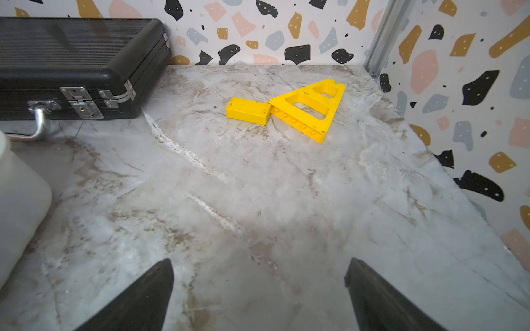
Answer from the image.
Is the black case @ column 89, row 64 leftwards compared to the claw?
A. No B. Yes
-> B
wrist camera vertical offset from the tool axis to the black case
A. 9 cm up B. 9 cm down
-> A
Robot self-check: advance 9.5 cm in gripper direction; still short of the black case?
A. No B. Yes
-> B
